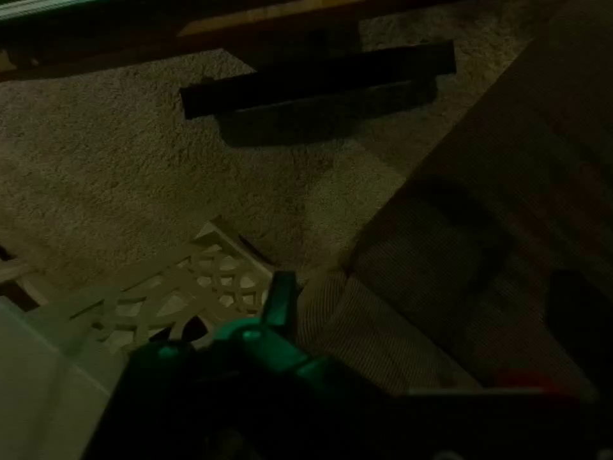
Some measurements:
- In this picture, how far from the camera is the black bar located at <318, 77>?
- 1022 millimetres
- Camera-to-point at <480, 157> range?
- 748 millimetres
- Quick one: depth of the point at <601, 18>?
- 707 millimetres
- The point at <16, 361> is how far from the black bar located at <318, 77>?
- 762 millimetres
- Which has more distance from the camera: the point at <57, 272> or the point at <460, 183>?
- The point at <57, 272>
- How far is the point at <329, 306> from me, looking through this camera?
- 726 millimetres
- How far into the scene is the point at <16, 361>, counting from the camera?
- 534 millimetres
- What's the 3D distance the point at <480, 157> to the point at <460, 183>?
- 52 millimetres
